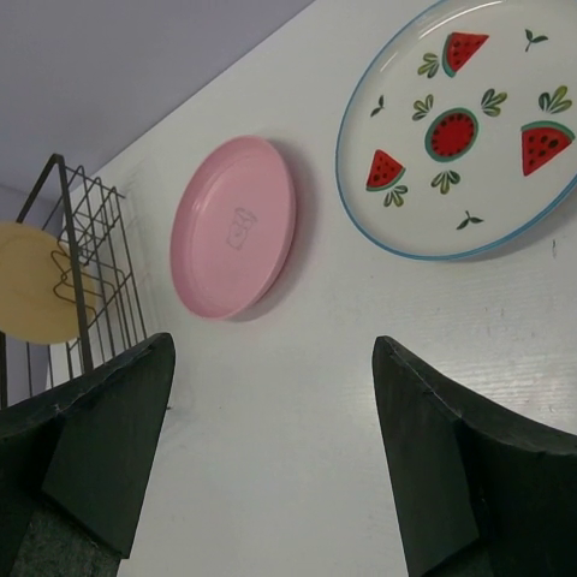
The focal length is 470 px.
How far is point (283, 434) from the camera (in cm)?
42.4
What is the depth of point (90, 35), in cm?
54.4
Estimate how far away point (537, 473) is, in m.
0.049
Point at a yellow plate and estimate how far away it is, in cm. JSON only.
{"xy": [7, 273], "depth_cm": 58.8}
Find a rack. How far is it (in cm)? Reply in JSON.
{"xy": [93, 237], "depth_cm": 74.4}
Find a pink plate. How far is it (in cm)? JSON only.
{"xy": [235, 219], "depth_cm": 52.1}
